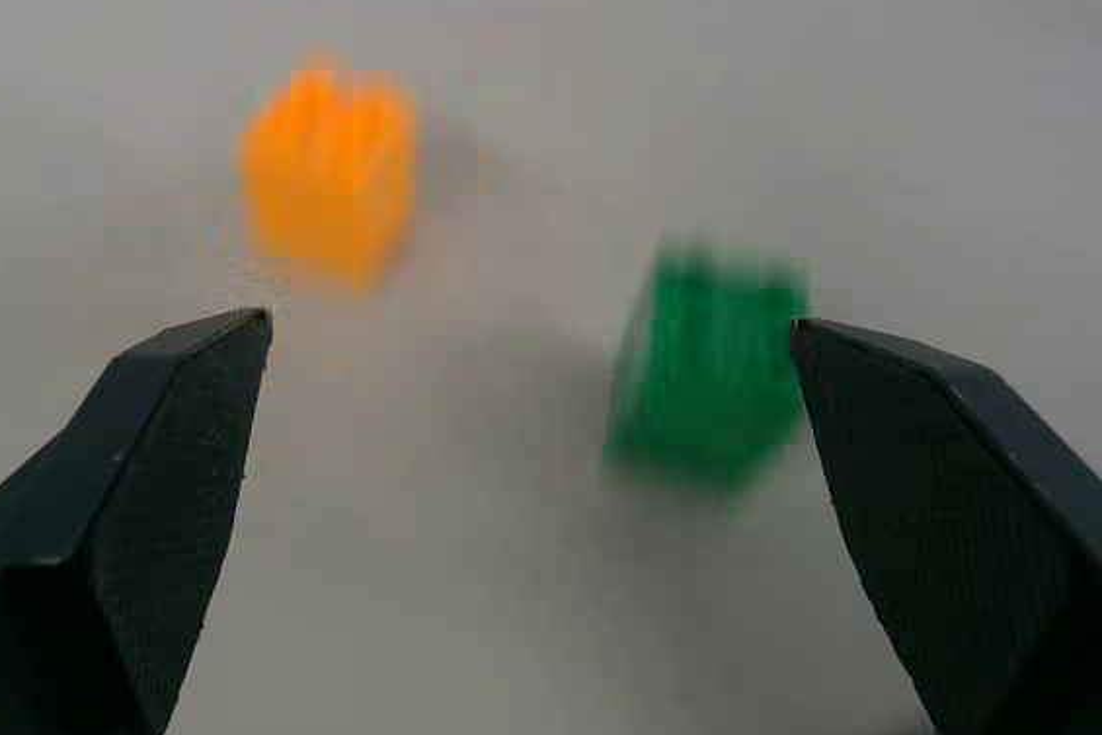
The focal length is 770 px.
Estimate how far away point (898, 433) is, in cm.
7.8
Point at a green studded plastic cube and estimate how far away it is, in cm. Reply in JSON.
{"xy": [705, 386], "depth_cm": 14.4}
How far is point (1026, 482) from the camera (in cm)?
6.2
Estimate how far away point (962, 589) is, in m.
0.067
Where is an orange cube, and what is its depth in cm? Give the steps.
Position in the image: (328, 156)
Opposite edges: (244, 138), (412, 197)
Apparent size = √((412 - 244)² + (197 - 138)²) = 178 px
True size ≈ 4.4 cm
Distance = focal length × true size / apparent size = 770 × 4.4 / 178 = 19.0 cm
